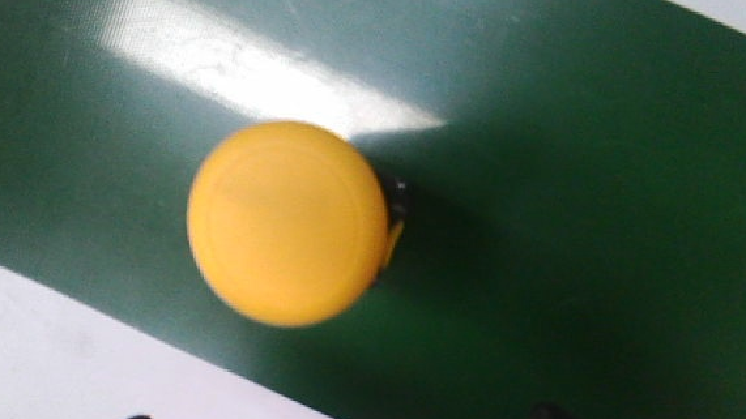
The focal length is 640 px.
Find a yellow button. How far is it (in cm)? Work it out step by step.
Pixel: (288, 216)
Edge pixels: (279, 123), (296, 325)
Size in the image = sqrt((296 - 279)^2 + (325 - 123)^2) = 203 px
Real size: about 3.3 cm
Distance = focal length * real size / size in the image = 640 * 3.3 / 203 = 10.4 cm
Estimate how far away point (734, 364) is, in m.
0.19
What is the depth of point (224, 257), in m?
0.10
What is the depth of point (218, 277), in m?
0.10
